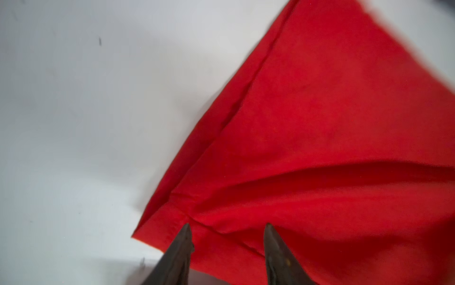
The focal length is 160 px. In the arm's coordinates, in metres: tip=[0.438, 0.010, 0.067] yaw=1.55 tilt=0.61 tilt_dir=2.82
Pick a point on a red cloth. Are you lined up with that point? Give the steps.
Red cloth: pixel (318, 149)
Going straight down, the gripper lands at: (214, 208)
Error right in the image ~ 0.105 m
Error up in the image ~ 0.047 m
Image right, in the arm's axes = (cos(yaw), sin(yaw)) = (cos(1.55), sin(1.55)) = (0.021, 1.000)
Image up, in the arm's axes = (-sin(yaw), cos(yaw)) = (-1.000, 0.021)
Move = error right * image right + error up * image up = 0.105 * (0.021, 1.000) + 0.047 * (-1.000, 0.021) = (-0.045, 0.106) m
Goal = tip + move = (0.438, 0.010) + (-0.045, 0.106) = (0.393, 0.116) m
Length of the move = sqrt((-0.045)**2 + 0.106**2) = 0.115 m
Lined up (within 0.02 m)? 0.115 >= 0.02, so no
